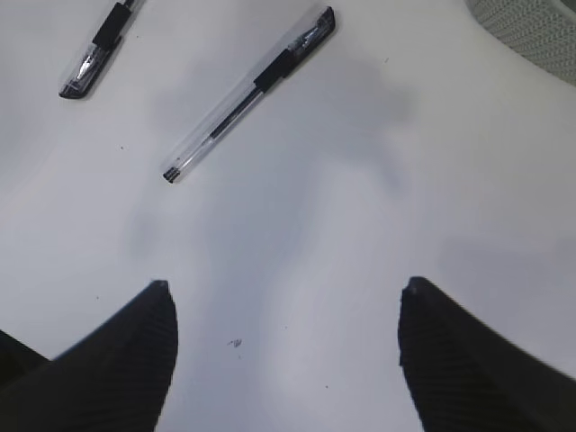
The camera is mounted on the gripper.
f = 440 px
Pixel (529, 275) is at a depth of 29.3 cm.
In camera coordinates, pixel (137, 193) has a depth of 28.5 cm.
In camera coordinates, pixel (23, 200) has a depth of 28.3 cm.
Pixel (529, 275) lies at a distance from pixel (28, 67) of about 35.0 cm.
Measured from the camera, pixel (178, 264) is 28.6 cm away.
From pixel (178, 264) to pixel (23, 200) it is 10.6 cm.
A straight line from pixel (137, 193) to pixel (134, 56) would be 8.7 cm long.
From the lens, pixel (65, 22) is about 28.3 cm away.
